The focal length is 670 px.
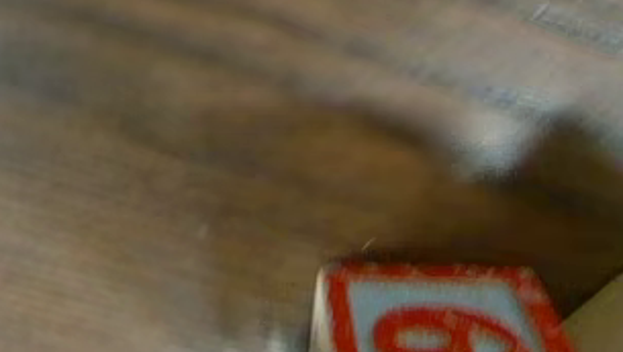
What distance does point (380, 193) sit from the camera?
0.284ft

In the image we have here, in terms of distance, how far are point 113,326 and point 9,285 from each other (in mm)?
16

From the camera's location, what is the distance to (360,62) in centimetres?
7.7

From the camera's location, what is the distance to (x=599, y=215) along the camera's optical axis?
0.297 feet

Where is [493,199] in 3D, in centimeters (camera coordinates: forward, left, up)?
(8.8, -2.3, -0.3)

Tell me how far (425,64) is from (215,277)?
40 mm

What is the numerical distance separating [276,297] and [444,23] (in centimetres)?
4.3

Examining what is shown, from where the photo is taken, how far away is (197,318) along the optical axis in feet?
0.31

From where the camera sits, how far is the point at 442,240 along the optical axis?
0.298ft

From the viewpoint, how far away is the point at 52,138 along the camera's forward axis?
79 millimetres

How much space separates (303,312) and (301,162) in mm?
25

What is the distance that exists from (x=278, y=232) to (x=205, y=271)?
0.039 ft

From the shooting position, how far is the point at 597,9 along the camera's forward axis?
3.01 inches

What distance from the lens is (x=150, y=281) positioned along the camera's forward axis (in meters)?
0.09

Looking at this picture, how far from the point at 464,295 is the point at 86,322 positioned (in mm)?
53

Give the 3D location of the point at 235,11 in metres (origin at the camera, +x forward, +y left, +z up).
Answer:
(0.073, 0.008, 0.018)

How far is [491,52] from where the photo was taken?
78 millimetres

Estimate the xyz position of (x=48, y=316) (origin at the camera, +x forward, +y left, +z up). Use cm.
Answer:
(9.3, 3.8, -2.0)
